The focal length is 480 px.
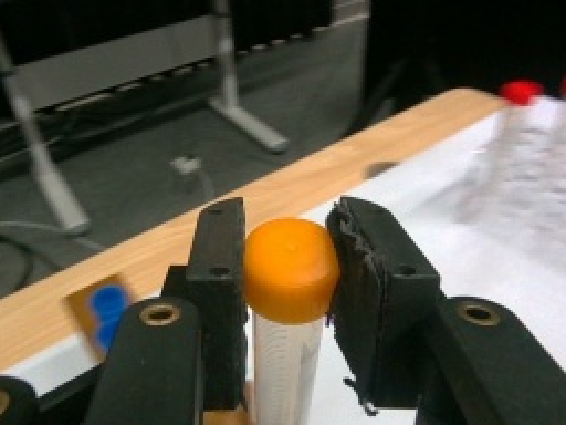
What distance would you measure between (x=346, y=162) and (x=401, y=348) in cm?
49.5

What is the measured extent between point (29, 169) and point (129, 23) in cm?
67.7

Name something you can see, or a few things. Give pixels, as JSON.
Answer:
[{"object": "clear tube", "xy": [281, 390]}]

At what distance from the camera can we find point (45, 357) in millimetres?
333

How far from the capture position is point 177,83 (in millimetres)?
2249

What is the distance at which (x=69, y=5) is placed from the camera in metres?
1.673

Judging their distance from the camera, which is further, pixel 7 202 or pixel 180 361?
pixel 7 202

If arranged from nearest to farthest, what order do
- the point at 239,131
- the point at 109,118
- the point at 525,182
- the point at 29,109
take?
1. the point at 525,182
2. the point at 29,109
3. the point at 239,131
4. the point at 109,118

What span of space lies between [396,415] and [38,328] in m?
0.283

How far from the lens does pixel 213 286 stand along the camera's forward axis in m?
0.073

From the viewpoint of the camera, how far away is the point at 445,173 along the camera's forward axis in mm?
508

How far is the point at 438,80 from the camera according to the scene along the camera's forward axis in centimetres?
158.3

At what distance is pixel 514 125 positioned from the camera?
379 mm

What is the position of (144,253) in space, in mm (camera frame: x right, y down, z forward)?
(-132, 39, 447)

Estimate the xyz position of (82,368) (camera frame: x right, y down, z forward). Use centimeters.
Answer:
(-14.2, 11.0, 32.6)

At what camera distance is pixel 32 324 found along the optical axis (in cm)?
38.1

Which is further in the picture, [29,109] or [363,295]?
[29,109]

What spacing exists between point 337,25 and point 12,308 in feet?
8.880
